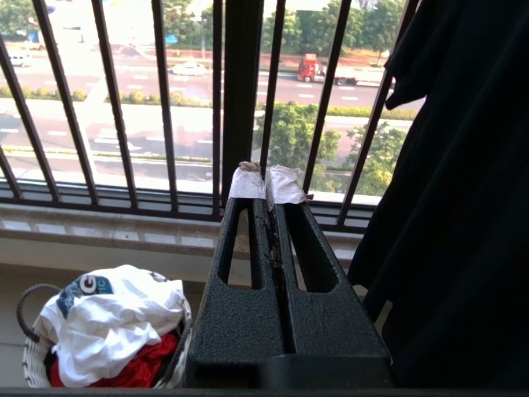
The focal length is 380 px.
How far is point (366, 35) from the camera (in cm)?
81.3
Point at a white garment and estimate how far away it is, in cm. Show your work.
Location: (118, 320)
Edge pixels: (101, 269), (130, 360)
Apparent size = √((130 − 101)² + (360 − 269)²) = 96 px
Real size ≈ 22.2 cm
Distance = focal length × real size / apparent size = 380 × 22.2 / 96 = 87.9 cm
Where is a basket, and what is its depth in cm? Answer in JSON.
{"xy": [39, 345], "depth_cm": 91.0}
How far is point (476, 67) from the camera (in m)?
0.414
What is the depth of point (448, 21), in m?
0.441
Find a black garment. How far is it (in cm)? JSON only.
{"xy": [517, 230], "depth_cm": 36.6}
